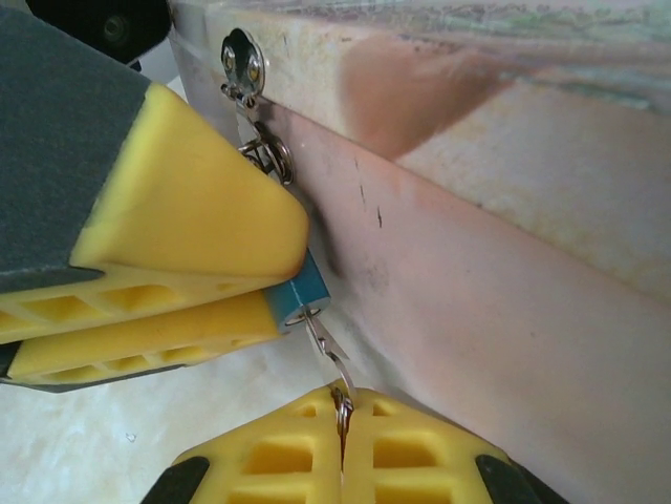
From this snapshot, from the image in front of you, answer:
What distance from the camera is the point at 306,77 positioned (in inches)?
2.73

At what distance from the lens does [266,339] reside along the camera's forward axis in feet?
0.334

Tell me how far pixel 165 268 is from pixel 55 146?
0.079 feet

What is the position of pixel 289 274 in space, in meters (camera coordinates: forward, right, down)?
(0.080, -0.009, 0.004)

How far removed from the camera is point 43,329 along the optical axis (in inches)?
2.71

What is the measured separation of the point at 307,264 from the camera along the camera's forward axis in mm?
87

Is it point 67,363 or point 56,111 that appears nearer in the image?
point 56,111

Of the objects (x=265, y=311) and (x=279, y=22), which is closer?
(x=279, y=22)

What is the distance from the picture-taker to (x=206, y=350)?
10.2cm

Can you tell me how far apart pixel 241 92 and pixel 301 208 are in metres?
0.033

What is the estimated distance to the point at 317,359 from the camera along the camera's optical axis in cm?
18.9

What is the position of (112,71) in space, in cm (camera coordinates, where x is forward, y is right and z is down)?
(6.8, -3.7, -3.1)

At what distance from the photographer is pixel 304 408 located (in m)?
0.081

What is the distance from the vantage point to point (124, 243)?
5.8 centimetres

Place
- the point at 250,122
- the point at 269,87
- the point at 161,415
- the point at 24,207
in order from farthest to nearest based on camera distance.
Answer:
1. the point at 161,415
2. the point at 250,122
3. the point at 269,87
4. the point at 24,207

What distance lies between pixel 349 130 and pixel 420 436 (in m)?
0.052

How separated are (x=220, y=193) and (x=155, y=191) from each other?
0.011 m
